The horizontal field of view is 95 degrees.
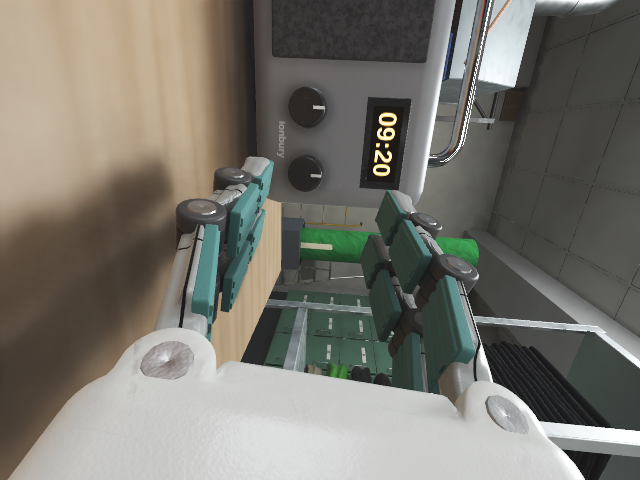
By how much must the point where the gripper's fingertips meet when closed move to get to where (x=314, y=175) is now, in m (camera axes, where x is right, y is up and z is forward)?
(-0.004, 0.044, 0.071)

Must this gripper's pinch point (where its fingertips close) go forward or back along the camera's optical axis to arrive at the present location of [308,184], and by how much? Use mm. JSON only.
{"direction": "forward", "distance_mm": 74}

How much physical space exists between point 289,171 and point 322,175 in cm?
2.5

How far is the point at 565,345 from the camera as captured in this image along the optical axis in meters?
2.162

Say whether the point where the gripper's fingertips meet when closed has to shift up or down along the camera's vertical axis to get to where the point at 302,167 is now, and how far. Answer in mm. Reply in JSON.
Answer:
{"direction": "up", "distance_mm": 50}

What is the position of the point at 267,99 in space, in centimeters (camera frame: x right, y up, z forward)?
(-4.0, 10.6, 22.1)

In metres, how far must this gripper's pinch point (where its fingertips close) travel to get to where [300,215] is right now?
3.979

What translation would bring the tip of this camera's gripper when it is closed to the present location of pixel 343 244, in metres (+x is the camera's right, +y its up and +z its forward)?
(0.104, -0.024, 1.158)

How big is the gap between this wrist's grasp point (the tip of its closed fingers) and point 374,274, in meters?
0.036

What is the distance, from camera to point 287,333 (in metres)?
2.870

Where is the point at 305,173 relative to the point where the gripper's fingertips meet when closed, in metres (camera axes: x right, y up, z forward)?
(-0.011, 0.046, 0.072)

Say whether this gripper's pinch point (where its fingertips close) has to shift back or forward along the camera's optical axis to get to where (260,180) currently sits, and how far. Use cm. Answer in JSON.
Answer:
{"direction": "back", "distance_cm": 2.3}

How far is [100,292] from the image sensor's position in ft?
0.344

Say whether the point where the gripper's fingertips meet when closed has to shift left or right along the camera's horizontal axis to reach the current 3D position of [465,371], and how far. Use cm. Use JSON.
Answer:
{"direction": "right", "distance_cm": 3.5}

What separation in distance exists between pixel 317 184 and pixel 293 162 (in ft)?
0.079

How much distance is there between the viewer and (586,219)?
2.414 m

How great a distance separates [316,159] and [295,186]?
1.02 inches

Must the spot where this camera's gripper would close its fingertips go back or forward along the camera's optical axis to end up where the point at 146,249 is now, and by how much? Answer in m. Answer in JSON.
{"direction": "back", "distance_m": 0.020}

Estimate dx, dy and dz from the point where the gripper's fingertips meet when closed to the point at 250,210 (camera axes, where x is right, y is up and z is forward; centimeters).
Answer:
(-2.6, 0.7, -4.0)

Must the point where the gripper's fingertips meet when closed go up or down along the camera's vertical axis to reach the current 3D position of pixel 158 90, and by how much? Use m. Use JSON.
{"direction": "up", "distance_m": 0.061}
